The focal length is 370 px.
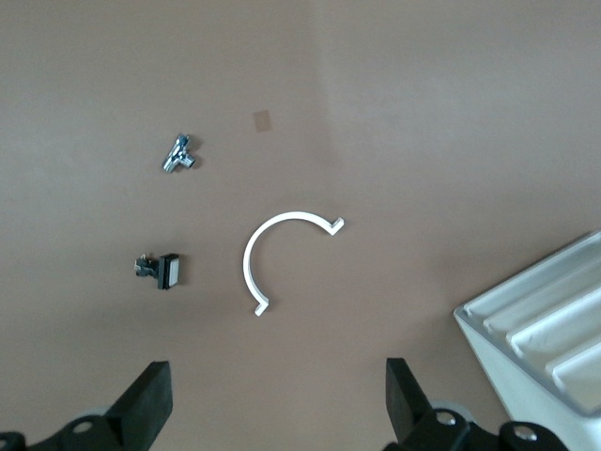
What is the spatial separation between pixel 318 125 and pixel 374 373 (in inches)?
16.21

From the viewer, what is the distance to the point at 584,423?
329 mm

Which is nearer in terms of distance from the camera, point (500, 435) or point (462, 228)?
point (500, 435)

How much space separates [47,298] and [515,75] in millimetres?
798

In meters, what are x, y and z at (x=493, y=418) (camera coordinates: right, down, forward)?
(0.330, 0.328, 0.626)

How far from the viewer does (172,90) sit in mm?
528

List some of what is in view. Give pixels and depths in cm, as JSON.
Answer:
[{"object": "table", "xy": [277, 405], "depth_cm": 60.7}]

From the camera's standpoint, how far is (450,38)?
533 millimetres

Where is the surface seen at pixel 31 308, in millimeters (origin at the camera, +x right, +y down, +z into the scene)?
(-428, 124, 567)

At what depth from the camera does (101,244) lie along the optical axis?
55.7 cm

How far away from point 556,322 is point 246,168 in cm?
46.1

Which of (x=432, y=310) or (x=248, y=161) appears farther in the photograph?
(x=432, y=310)

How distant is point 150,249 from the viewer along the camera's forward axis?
0.561 meters

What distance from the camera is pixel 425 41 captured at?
53.2 cm

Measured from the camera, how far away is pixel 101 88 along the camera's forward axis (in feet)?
1.718

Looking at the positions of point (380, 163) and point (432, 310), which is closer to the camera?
point (380, 163)

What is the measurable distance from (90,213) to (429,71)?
0.553m

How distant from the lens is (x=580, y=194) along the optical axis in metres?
0.574
